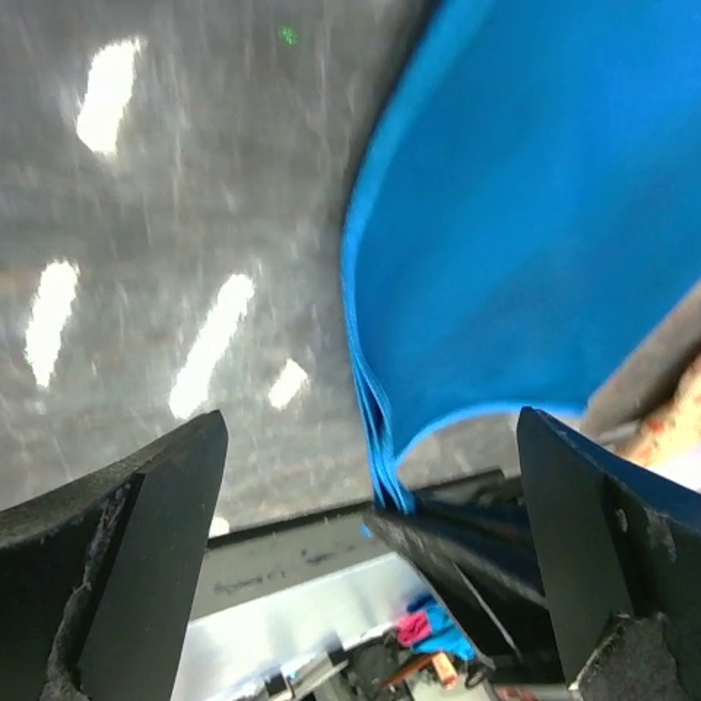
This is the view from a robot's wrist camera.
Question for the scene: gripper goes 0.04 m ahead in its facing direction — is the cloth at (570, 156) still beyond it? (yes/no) yes
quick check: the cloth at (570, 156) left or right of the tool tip right
